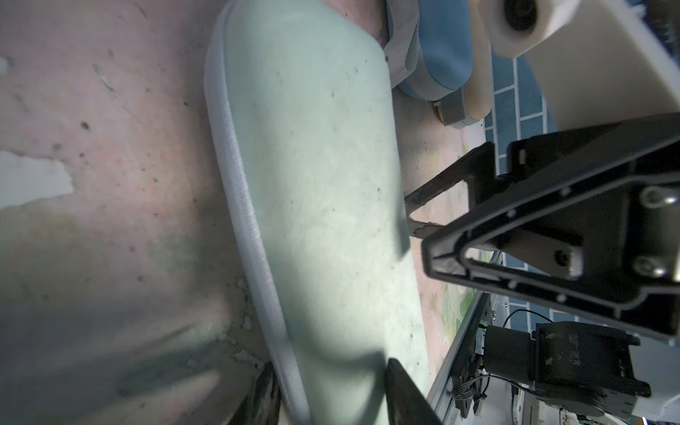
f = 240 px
Q: Which direction, up or down in its own view, must the hand go to point right at the mint green sleeve at pixel (324, 191)? Reply in plain English.
A: Up, in its own frame.
